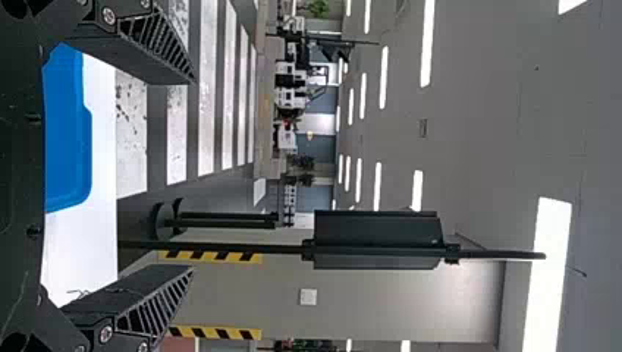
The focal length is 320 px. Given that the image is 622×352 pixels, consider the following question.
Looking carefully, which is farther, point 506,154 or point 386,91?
point 386,91

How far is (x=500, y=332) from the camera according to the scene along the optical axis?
2486 mm

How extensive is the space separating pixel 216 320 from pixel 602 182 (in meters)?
2.673

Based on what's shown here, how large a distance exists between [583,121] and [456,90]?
5.864ft

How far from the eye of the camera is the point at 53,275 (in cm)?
45.1

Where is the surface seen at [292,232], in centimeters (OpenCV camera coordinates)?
(-17.5, 54.1, 298.1)

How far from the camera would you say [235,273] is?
2.460m

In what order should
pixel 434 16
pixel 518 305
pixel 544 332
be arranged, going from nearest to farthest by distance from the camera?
pixel 544 332, pixel 518 305, pixel 434 16

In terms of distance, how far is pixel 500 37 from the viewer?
2697 millimetres

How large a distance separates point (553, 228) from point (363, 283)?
52.82 inches

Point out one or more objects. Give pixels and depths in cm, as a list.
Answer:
- dark panel (374, 239): 172.5 cm

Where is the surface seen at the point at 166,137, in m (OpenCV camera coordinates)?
(-1.155, -0.302, 2.522)

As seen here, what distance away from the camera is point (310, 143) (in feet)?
39.275

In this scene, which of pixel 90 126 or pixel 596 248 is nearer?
pixel 90 126

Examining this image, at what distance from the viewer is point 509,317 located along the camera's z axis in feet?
7.837

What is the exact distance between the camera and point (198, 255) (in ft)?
8.006

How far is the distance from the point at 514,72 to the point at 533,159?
0.748 meters

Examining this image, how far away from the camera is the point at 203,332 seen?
2.485 m
